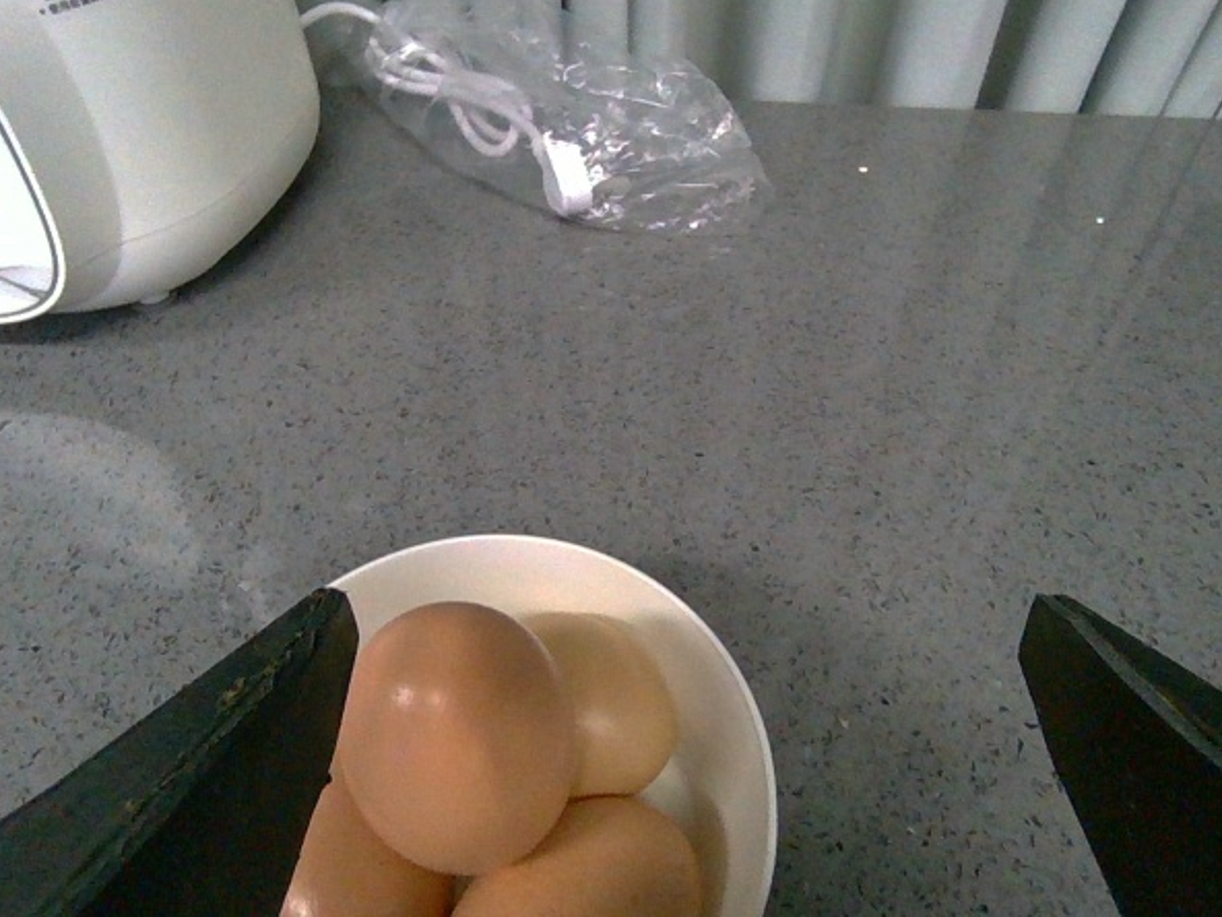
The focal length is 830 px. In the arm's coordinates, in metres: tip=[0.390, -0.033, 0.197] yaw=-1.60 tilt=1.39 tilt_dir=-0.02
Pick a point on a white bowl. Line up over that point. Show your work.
White bowl: at (719, 783)
Where the gripper would land: (659, 883)
Offset right in the image ~ 0.014 m
Offset up in the image ~ 0.023 m
Image right, in the arm's axes = (cos(yaw), sin(yaw)) = (cos(-1.60), sin(-1.60)) = (-0.029, -1.000)
Image up, in the arm's axes = (-sin(yaw), cos(yaw)) = (1.000, -0.029)
Move = offset right * image right + offset up * image up = 0.014 * (-0.029, -1.000) + 0.023 * (1.000, -0.029) = (0.023, -0.015) m
Target = tip + move = (0.390, -0.033) + (0.023, -0.015) = (0.413, -0.048) m
Distance to move = sqrt(0.023**2 + (-0.015)**2) = 0.027 m
Already lined up (within 0.02 m)? 0.027 >= 0.02, so no
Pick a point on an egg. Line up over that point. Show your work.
Egg: at (457, 725)
Where the gripper would land: (659, 883)
Offset right in the image ~ -0.032 m
Offset up in the image ~ 0.008 m
Image right, in the arm's axes = (cos(yaw), sin(yaw)) = (cos(-1.60), sin(-1.60)) = (-0.029, -1.000)
Image up, in the arm's axes = (-sin(yaw), cos(yaw)) = (1.000, -0.029)
Move = offset right * image right + offset up * image up = -0.032 * (-0.029, -1.000) + 0.008 * (1.000, -0.029) = (0.009, 0.032) m
Target = tip + move = (0.390, -0.033) + (0.009, 0.032) = (0.399, -0.001) m
Distance to move = sqrt(0.009**2 + 0.032**2) = 0.033 m
Already lined up (within 0.02 m)? 0.033 >= 0.02, so no
